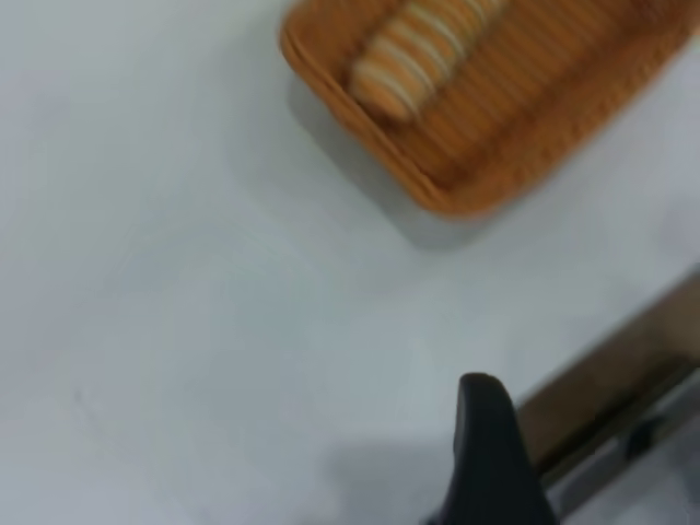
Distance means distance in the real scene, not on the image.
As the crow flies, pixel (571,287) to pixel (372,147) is 0.188 metres.
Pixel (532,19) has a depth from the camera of 0.534 metres.
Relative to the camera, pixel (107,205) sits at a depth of 0.536 metres.
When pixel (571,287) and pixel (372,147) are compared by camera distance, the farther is pixel (571,287).
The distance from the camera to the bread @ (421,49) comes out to 0.487 metres.
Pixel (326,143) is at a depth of 0.535 metres.
